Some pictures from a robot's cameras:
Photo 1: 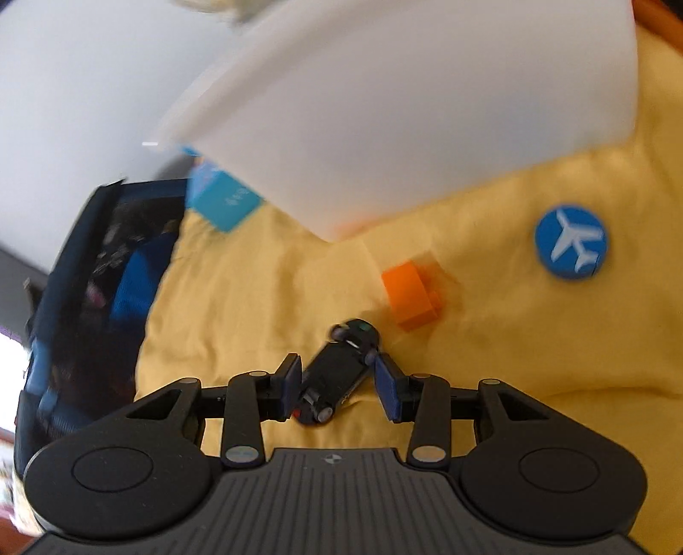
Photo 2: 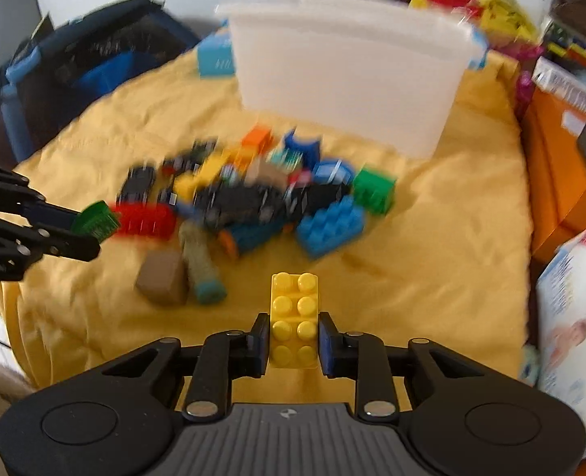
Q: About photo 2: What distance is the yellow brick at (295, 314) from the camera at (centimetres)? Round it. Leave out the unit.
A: 12
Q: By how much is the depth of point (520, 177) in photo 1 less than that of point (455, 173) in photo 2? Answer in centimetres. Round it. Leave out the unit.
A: 11
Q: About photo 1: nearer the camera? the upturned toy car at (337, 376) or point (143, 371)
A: upturned toy car at (337, 376)
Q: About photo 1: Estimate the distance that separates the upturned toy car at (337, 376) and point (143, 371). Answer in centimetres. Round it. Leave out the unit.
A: 25
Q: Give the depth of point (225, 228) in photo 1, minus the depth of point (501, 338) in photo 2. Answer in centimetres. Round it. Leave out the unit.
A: 14
